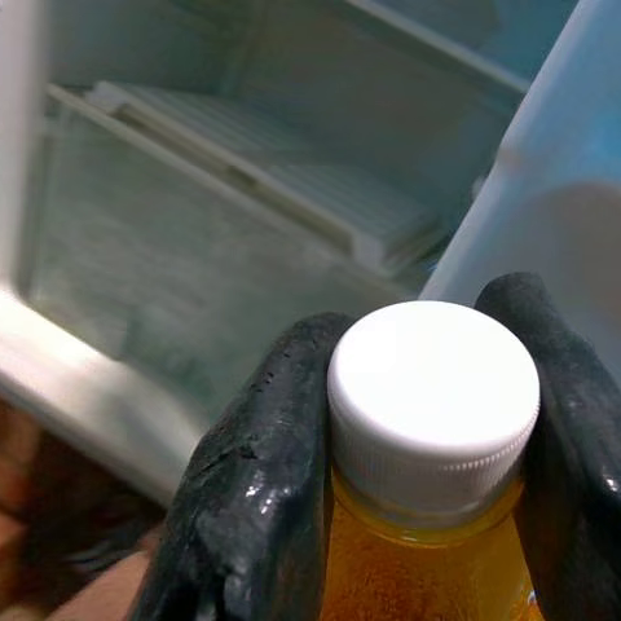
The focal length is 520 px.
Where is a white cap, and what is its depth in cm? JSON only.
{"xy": [434, 384], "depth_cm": 6.6}
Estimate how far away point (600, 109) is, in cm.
15.5
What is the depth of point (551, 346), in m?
0.073
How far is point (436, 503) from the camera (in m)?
0.065
